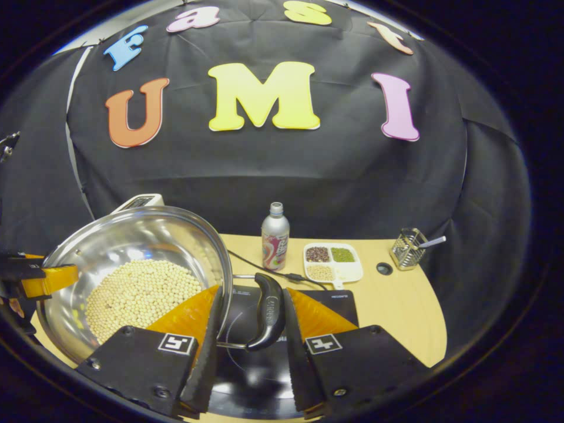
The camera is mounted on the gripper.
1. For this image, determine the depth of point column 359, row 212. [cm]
about 69cm
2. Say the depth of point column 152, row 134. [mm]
about 514mm
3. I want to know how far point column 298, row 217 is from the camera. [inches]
about 28in
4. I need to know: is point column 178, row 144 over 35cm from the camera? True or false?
true
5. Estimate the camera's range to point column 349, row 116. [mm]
about 530mm
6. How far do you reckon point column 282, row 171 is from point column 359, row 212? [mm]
about 344mm
